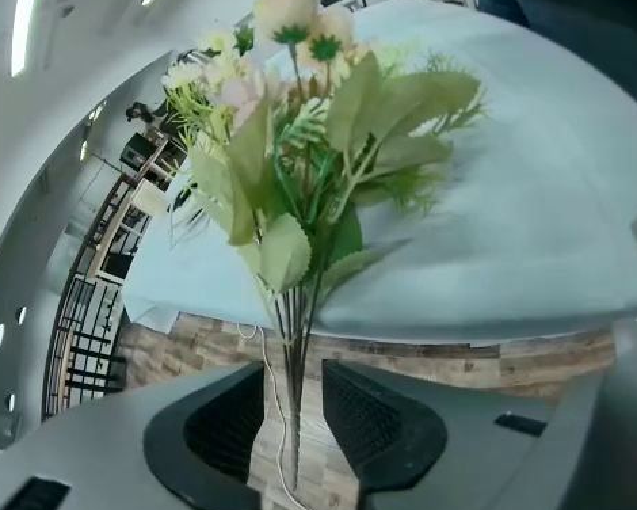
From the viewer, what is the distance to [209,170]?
8.4 cm

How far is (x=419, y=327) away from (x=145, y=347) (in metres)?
2.58

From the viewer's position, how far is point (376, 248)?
10.5 cm

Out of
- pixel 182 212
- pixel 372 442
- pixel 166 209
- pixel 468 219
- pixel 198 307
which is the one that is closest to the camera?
pixel 372 442

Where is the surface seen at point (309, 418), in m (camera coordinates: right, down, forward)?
(-0.019, 0.723, 0.762)

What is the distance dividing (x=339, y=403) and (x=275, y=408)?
1047 millimetres

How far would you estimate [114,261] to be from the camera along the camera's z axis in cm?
232.6

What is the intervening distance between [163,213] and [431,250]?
463 millimetres

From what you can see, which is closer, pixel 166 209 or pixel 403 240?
pixel 403 240

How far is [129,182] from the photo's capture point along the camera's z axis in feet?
8.04

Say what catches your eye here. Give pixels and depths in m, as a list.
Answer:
- thin stems [293, 388]: 0.093 m

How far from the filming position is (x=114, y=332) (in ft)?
6.77

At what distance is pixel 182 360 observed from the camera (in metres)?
1.29

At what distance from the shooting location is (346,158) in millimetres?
74

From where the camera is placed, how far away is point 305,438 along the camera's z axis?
2.363 ft

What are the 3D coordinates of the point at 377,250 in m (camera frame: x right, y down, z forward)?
(0.030, -0.002, 0.104)

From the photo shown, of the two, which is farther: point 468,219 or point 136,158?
point 136,158

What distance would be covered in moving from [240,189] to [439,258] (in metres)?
0.09
